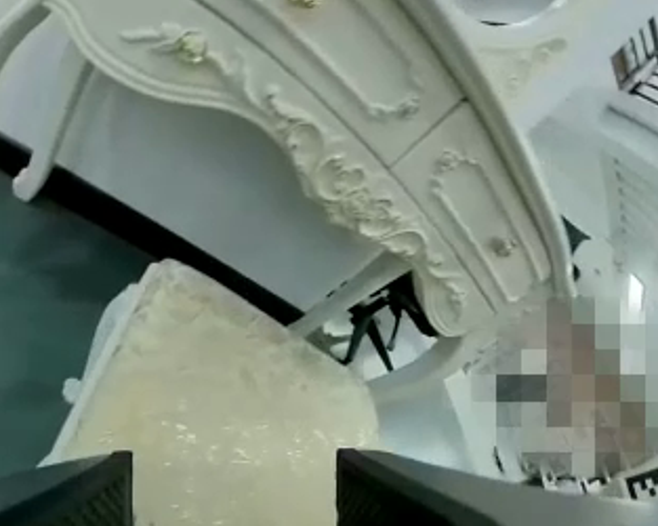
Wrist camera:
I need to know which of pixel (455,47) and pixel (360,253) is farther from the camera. pixel (360,253)
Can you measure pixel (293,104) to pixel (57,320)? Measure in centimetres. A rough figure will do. 62 centimetres
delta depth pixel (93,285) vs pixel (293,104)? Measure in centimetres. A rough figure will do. 31 centimetres
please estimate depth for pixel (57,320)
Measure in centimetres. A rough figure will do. 49 centimetres
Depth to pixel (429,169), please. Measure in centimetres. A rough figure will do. 40 centimetres
